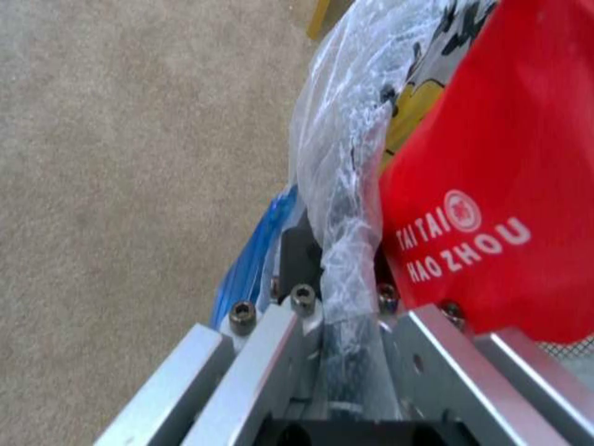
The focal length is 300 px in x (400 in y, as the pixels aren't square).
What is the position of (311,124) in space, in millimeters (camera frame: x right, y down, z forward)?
(6, -33, 134)

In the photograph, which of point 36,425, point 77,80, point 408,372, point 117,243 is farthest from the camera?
point 77,80

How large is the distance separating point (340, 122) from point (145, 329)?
35.7cm

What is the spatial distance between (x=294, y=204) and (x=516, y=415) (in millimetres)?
102

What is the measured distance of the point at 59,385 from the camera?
0.33m

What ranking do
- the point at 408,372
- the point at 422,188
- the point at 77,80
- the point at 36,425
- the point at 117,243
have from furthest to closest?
the point at 77,80, the point at 117,243, the point at 36,425, the point at 422,188, the point at 408,372

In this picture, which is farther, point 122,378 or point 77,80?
point 77,80

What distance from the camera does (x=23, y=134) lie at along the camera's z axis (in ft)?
1.35

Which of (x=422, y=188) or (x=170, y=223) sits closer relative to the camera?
(x=422, y=188)

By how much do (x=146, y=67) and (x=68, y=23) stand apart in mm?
131

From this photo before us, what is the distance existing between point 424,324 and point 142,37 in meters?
0.62

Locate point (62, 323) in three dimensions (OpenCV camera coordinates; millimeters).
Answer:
(-271, 86, 349)

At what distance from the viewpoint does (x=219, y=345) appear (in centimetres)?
8.2

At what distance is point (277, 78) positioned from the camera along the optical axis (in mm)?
631

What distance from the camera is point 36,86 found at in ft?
1.45

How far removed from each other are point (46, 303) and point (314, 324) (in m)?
0.39

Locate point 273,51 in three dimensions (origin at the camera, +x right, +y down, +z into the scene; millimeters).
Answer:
(-50, -280, 658)

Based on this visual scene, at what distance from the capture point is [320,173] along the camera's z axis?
0.397ft

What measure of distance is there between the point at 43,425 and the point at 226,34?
21.95 inches

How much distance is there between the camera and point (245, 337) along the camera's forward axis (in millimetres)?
96

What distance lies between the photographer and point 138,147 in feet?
1.52

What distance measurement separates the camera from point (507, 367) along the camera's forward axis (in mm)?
76

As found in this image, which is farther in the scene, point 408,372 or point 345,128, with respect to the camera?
point 345,128
